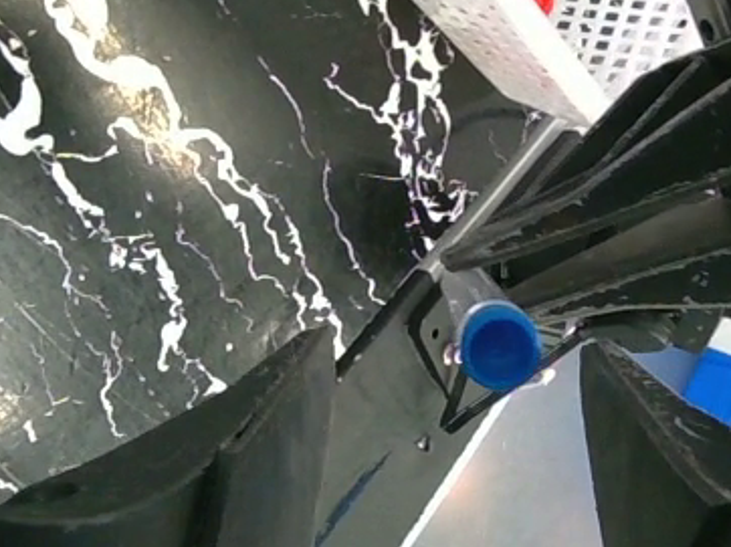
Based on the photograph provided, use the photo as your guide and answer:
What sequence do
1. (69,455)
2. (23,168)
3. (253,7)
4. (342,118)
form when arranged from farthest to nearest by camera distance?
(342,118) > (253,7) > (69,455) > (23,168)

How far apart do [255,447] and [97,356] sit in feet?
0.788

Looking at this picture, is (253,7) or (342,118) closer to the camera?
(253,7)

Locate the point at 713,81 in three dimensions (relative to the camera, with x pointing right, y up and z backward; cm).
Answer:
(8.3, 4.6, -17.7)

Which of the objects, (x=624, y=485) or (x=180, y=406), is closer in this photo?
(x=624, y=485)

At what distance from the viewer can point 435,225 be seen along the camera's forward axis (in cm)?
44.9

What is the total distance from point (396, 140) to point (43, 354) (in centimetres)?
20.1

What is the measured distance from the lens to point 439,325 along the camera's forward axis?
0.451 metres

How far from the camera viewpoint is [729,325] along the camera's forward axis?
38.0cm

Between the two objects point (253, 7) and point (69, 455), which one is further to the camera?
point (253, 7)

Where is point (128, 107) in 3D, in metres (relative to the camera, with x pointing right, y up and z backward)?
(-0.088, 0.063, -0.308)

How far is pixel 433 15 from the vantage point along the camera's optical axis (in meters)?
0.403

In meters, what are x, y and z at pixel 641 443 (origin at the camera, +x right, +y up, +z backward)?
(0.035, -0.022, -0.096)

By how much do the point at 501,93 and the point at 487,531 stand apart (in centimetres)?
29.1

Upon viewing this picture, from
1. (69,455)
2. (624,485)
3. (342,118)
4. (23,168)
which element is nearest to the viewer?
(624,485)

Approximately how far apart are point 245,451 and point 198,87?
0.859ft

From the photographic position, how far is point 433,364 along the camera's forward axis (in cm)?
45.3

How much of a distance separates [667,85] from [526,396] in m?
0.377

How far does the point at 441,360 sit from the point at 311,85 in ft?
0.579

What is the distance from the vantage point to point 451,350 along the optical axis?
456 mm

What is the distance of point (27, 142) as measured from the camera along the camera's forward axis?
28.5 cm

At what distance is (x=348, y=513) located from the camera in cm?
42.8

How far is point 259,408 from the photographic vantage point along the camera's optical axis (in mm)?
104
